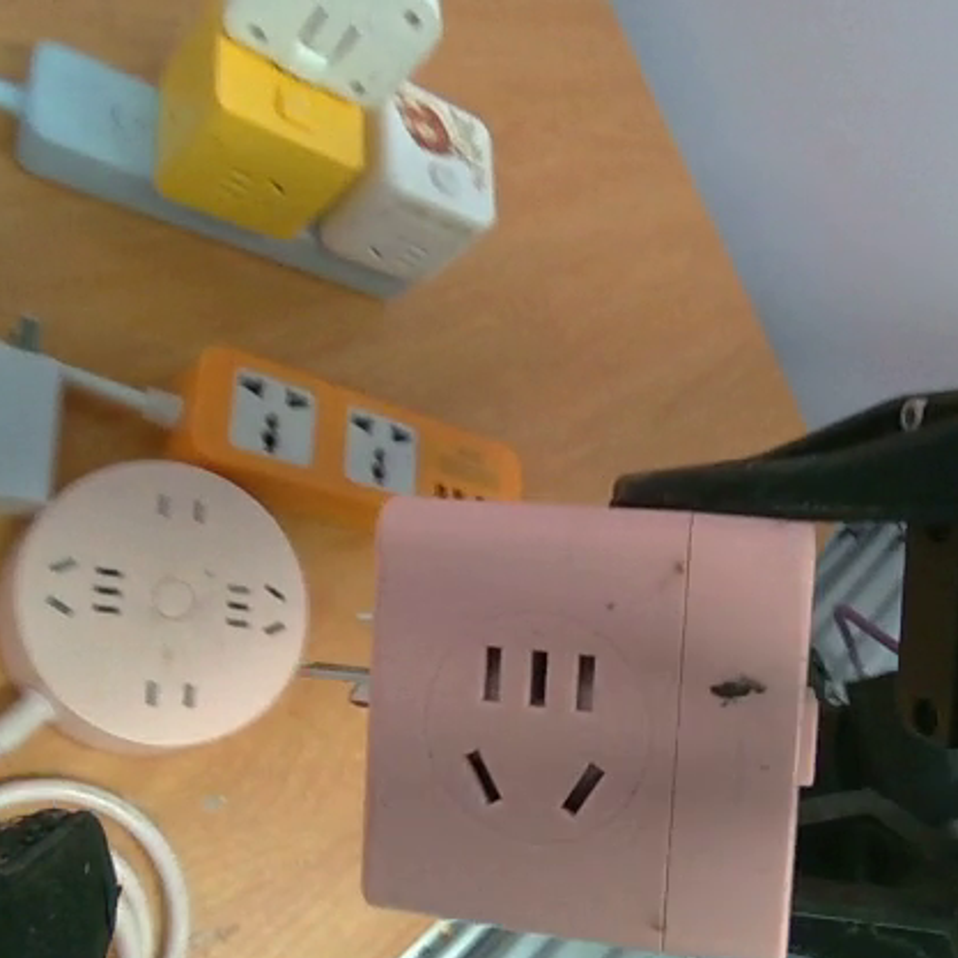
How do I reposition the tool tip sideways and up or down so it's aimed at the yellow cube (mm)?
Left by 100 mm, then up by 60 mm.
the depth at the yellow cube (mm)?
324 mm.
